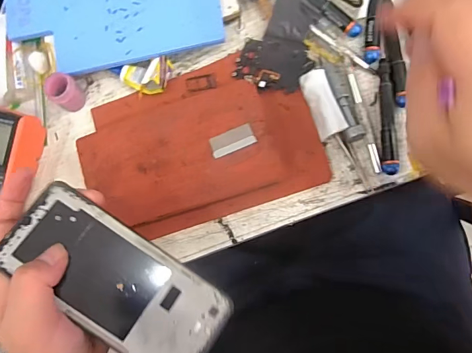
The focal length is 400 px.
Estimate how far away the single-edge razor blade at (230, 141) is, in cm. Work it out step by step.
Endpoints: (211, 149), (254, 132)
Actual size ≈ 4.1 cm
Size in the image = sqrt((254 - 211)^2 + (149 - 132)^2) = 46 px
Depth = focal length * actual size / size in the image = 400 * 4.1 / 46 = 35.7 cm
